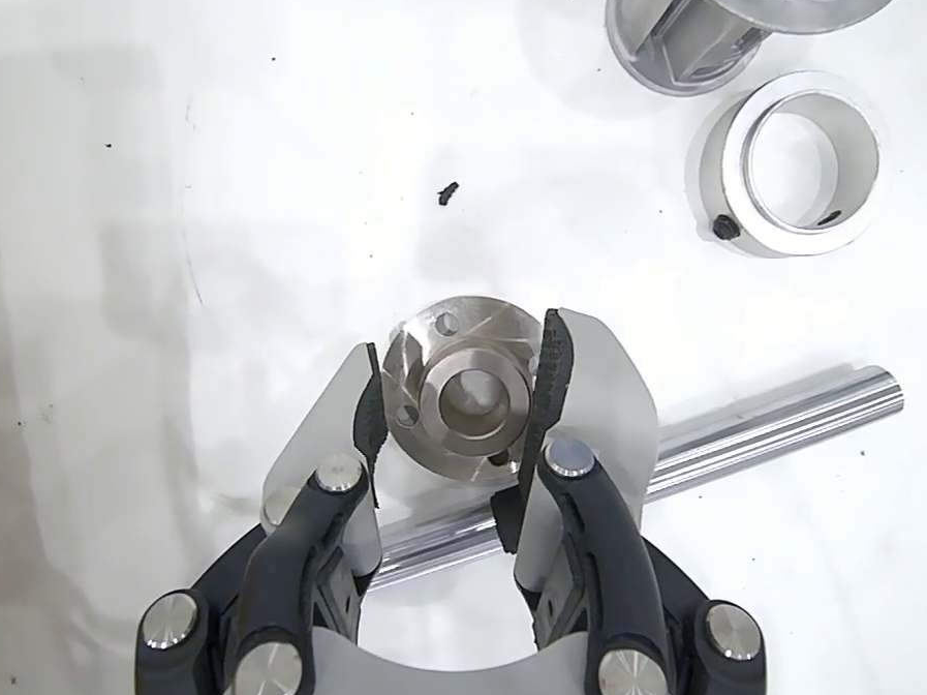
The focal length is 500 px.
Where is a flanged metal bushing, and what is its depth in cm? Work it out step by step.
Position in the image: (441, 374)
Edge pixels: (440, 475), (471, 296)
Span in pixels = √((471 - 440)² + (475 - 296)²) = 182 px
Real span ≈ 5.4 cm
Depth = focal length × real span / span in pixels = 500 × 5.4 / 182 = 14.8 cm
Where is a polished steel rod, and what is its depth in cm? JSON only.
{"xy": [717, 447], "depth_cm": 14.8}
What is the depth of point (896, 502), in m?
0.158
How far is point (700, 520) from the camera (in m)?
0.158
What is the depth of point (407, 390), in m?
0.145
